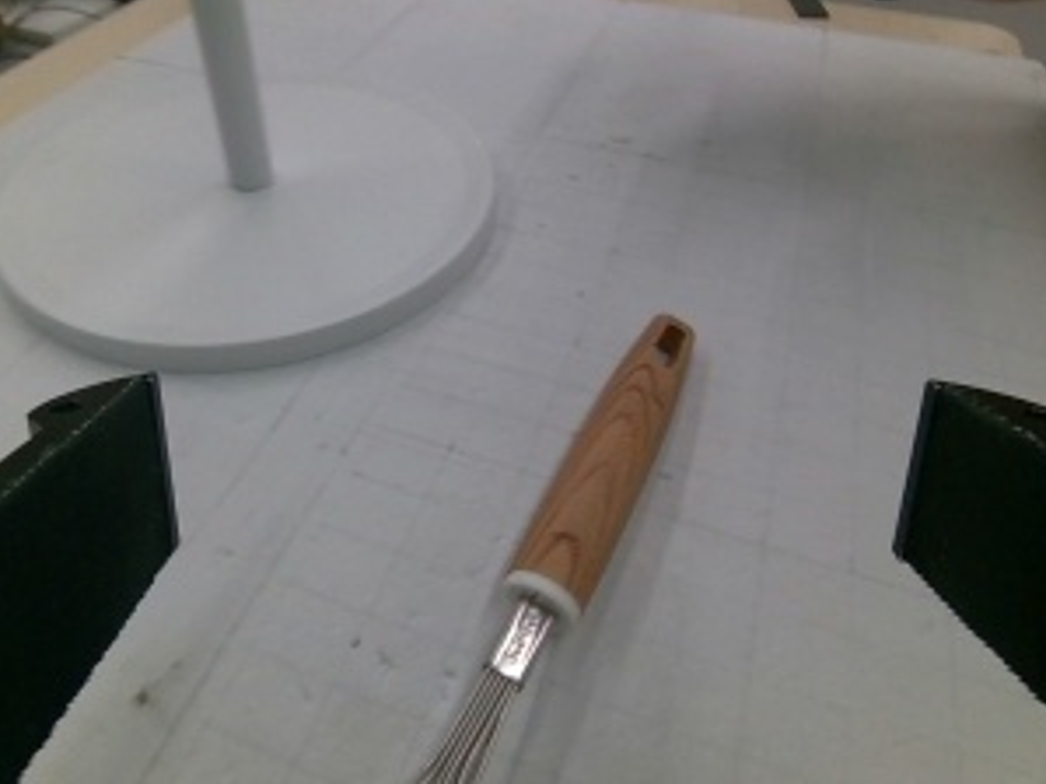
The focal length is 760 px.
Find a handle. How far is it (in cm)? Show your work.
Position in the image: (578, 523)
Endpoints: (570, 444), (646, 482)
Apparent span = sqrt((646 - 570)^2 + (482 - 444)^2) = 85 px
Physical span ≈ 2.3 cm
Distance = focal length * physical span / apparent span = 760 * 2.3 / 85 = 20.6 cm
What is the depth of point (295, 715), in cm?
18.2
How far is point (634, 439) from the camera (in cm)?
21.9
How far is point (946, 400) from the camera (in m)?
0.087
